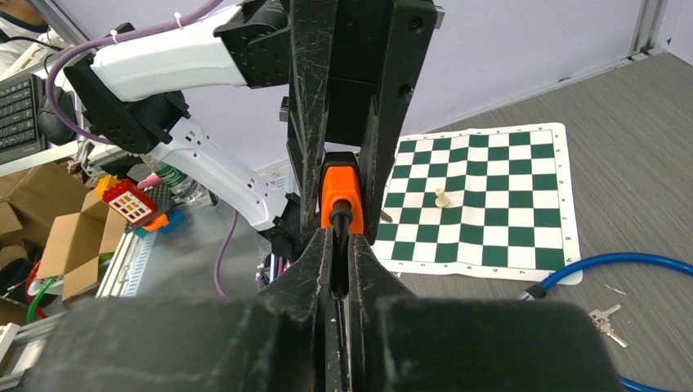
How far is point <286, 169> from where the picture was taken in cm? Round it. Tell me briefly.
Around 87 cm.
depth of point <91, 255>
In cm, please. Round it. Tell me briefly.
Approximately 103 cm.
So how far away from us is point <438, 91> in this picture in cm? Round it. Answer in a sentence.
Its depth is about 79 cm.
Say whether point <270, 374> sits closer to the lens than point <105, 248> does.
yes
